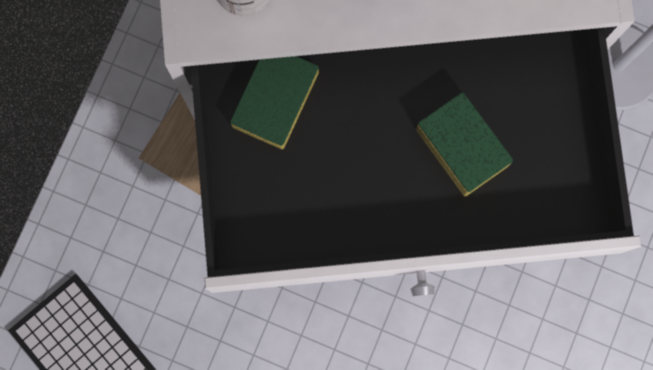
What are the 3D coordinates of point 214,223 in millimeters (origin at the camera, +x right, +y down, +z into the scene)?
(-127, 43, 1231)

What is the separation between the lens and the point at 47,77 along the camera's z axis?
93.27 inches

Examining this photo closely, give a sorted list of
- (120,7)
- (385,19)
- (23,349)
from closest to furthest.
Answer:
(385,19) → (23,349) → (120,7)

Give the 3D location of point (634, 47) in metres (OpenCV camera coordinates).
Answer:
(0.448, -0.200, 1.571)

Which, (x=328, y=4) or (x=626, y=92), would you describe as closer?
(x=328, y=4)

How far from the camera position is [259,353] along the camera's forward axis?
1628 millimetres

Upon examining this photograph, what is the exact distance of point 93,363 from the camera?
1.611 metres

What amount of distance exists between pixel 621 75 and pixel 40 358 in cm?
98.5

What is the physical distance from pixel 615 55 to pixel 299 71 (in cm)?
65.7

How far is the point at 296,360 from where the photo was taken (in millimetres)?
1627

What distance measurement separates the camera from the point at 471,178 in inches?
47.95

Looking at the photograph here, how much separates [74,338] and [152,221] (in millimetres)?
208

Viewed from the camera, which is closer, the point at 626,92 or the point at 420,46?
the point at 420,46

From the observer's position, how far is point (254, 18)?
3.884ft

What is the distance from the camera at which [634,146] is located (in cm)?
168.1

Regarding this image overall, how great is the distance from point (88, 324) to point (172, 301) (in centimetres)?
12.8

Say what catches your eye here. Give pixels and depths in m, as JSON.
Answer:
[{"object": "sponge", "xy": [463, 144], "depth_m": 1.224}]

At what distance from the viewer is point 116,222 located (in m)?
1.657
